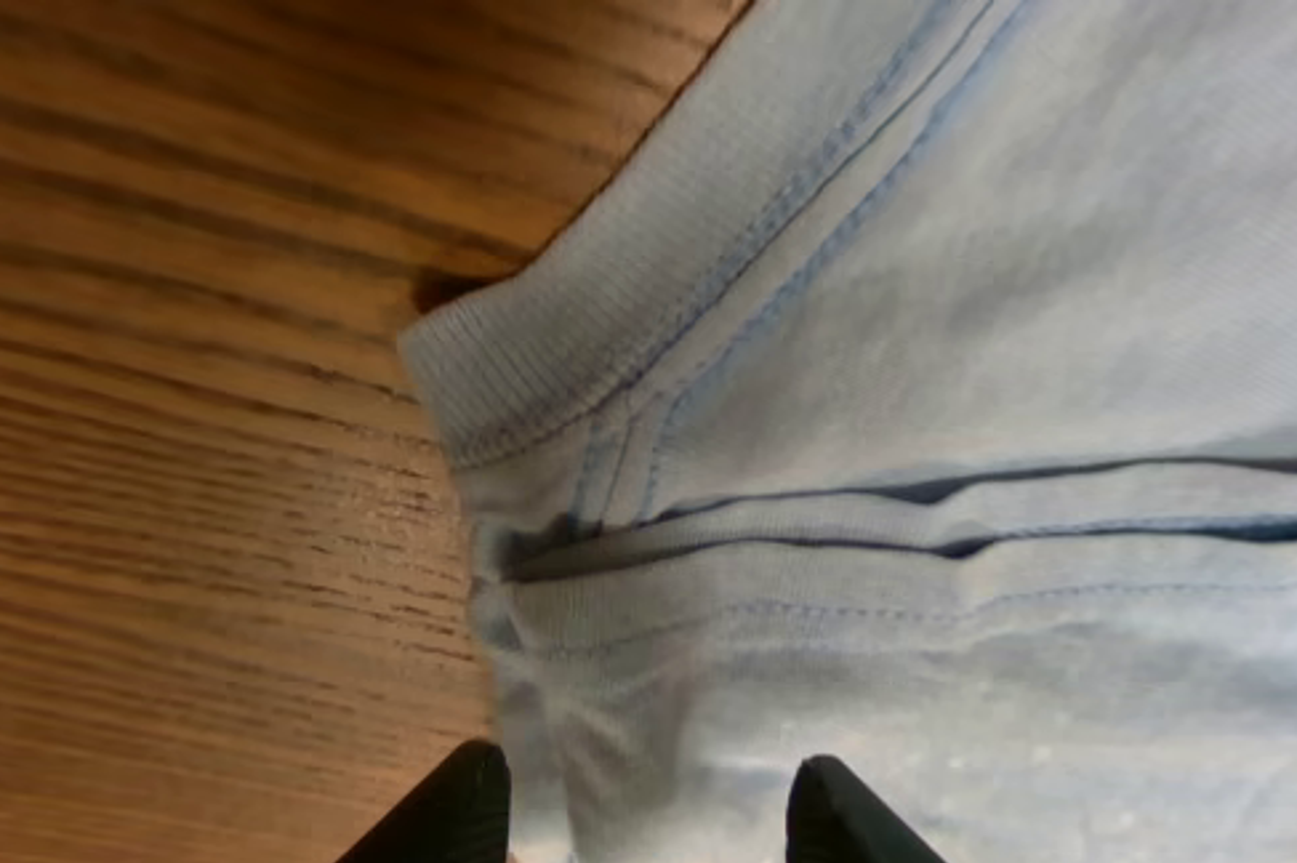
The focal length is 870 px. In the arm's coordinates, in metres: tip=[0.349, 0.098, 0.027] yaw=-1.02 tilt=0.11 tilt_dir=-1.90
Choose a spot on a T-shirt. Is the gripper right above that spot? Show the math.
T-shirt: pixel (968, 414)
Where the gripper would land: (634, 599)
Gap right in the image ≈ 0.043 m
Gap up in the image ≈ 0.029 m
Image right, in the arm's axes = (cos(yaw), sin(yaw)) = (cos(-1.02), sin(-1.02)) = (0.523, -0.852)
Image up, in the arm's axes = (-sin(yaw), cos(yaw)) = (0.852, 0.523)
Move = gap right × image right + gap up × image up = 0.043 × (0.523, -0.852) + 0.029 × (0.852, 0.523) = (0.047, -0.021) m
New position = tip + move = (0.349, 0.098) + (0.047, -0.021) = (0.396, 0.077) m
Distance to move = √(0.047² + (-0.021)²) = 0.051 m
Lined up (within 0.02 m)? 0.051 ≥ 0.02, so no
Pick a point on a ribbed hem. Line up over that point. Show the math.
Ribbed hem: pixel (525, 355)
Where the gripper would land: (634, 599)
Gap right in the image ≈ -0.012 m
Gap up in the image ≈ 0.037 m
Image right, in the arm's axes = (cos(yaw), sin(yaw)) = (cos(-1.02), sin(-1.02)) = (0.523, -0.852)
Image up, in the arm's axes = (-sin(yaw), cos(yaw)) = (0.852, 0.523)
Move = gap right × image right + gap up × image up = -0.012 × (0.523, -0.852) + 0.037 × (0.852, 0.523) = (0.025, 0.030) m
New position = tip + move = (0.349, 0.098) + (0.025, 0.030) = (0.374, 0.128) m
Distance to move = √(0.025² + 0.030²) = 0.039 m
Already lined up (within 0.02 m)? 0.039 ≥ 0.02, so no
